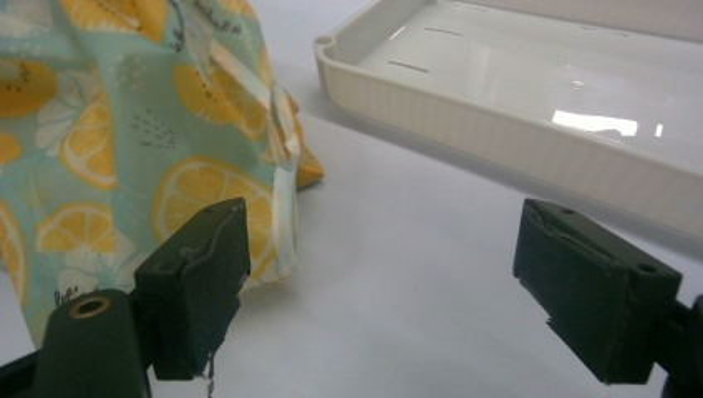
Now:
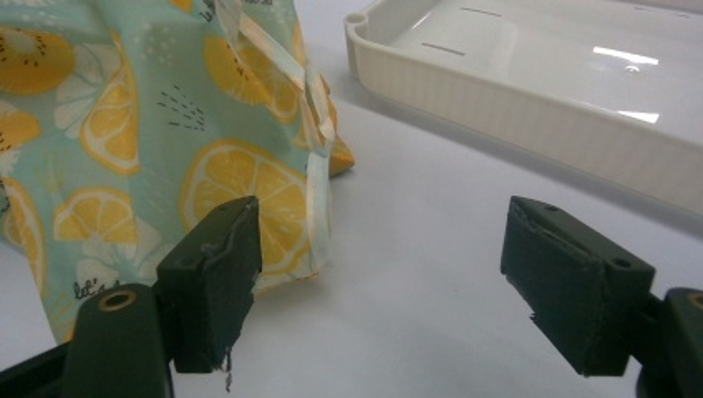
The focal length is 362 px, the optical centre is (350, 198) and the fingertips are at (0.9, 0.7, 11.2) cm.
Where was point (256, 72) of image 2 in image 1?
[226, 93]
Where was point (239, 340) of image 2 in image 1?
[222, 346]
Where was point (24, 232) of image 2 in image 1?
[5, 246]
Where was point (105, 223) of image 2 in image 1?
[92, 234]
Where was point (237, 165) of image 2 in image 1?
[207, 179]
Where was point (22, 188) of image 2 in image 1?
[4, 204]
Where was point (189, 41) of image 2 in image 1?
[160, 70]
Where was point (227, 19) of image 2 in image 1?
[198, 47]
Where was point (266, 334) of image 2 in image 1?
[237, 337]
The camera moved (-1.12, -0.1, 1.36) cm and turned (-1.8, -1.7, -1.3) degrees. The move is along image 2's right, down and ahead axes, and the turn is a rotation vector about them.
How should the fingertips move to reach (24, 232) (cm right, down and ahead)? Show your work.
Same point in image 1: (5, 246)
Lens distortion: small
With the camera's turn undone = (5, 246) rotated by (1.8, 1.7, 1.3) degrees = (25, 226)
Disparity in y = 226 − 232 = -6 px, too small to triangulate
Depth by eye ≈ 12.3 cm
Right of the camera = (x − centre x) × depth ÷ focal length = (24 − 350) × 12.3 ÷ 362 = -11.1 cm
Down from the camera = (y − centre y) × depth ÷ focal length = (232 − 198) × 12.3 ÷ 362 = 1.2 cm
From the fingertips = (right, down, depth) − fingertips = (-11.1, 1.2, 12.3) − (0.9, 0.7, 11.2) = (-12.0, 0.5, 1.1) cm
Would closing now pinch that exact spot? no
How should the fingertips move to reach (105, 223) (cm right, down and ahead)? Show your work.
Same point in image 1: (92, 234)
Lens distortion: small
With the camera's turn undone = (92, 234) rotated by (1.8, 1.7, 1.3) degrees = (108, 216)
Disparity in y = 216 − 223 = -7 px, too small to triangulate
Depth by eye ≈ 11.9 cm
Right of the camera = (x − centre x) × depth ÷ focal length = (105 − 350) × 11.9 ÷ 362 = -8.1 cm
Down from the camera = (y − centre y) × depth ÷ focal length = (223 − 198) × 11.9 ÷ 362 = 0.8 cm
From the fingertips = (right, down, depth) − fingertips = (-8.1, 0.8, 11.9) − (0.9, 0.7, 11.2) = (-9.0, 0.1, 0.7) cm
Would closing now pinch that exact spot? no
